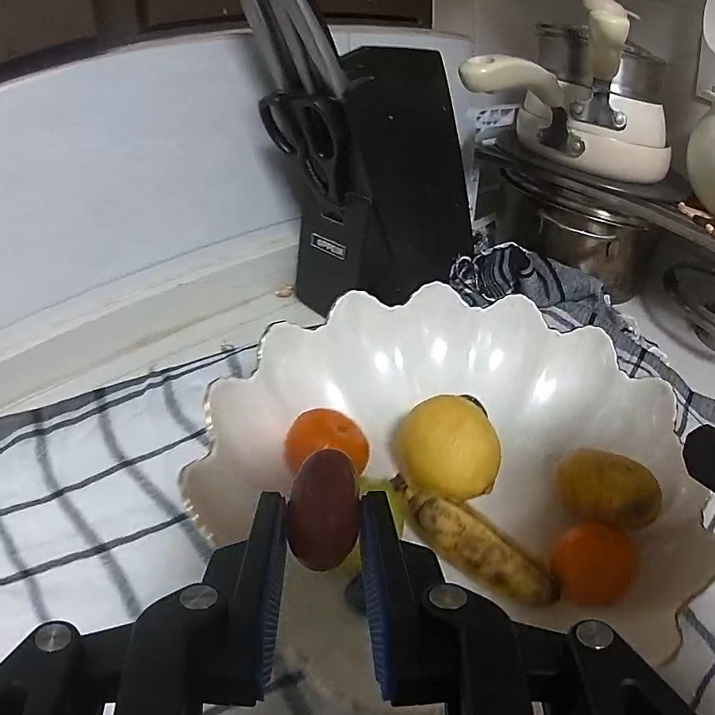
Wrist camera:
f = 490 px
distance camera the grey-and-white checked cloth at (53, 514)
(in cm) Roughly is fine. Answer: 28
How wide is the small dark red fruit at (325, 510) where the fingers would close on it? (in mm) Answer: 17
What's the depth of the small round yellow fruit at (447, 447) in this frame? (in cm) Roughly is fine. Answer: 25
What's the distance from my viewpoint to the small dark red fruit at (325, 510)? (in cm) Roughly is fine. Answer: 11
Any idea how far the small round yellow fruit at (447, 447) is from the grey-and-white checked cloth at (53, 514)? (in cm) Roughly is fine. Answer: 25
